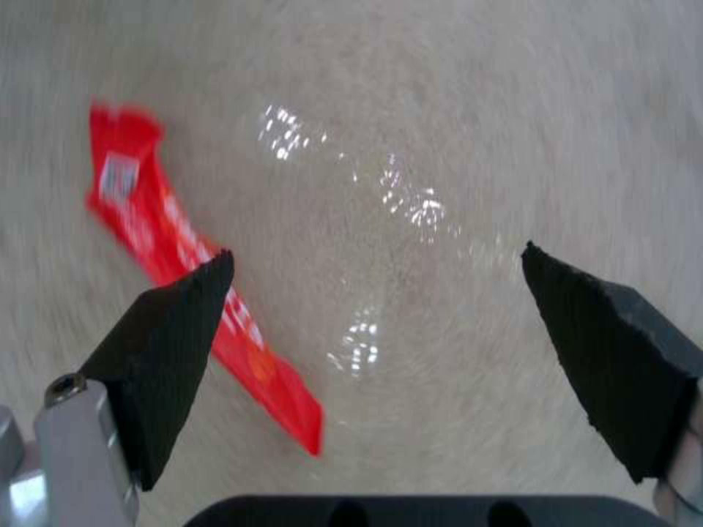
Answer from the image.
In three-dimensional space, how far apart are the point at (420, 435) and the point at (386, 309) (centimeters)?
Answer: Around 8.6 centimeters.
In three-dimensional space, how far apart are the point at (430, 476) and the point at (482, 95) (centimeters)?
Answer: Around 29.3 centimeters.
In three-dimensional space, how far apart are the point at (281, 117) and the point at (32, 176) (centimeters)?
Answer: Around 17.2 centimeters.
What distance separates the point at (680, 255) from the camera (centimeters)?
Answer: The point at (680, 255) sits about 47.1 centimeters away.
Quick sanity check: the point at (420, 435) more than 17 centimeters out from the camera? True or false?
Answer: True.
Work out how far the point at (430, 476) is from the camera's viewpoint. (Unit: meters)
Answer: It's about 0.306 meters away.
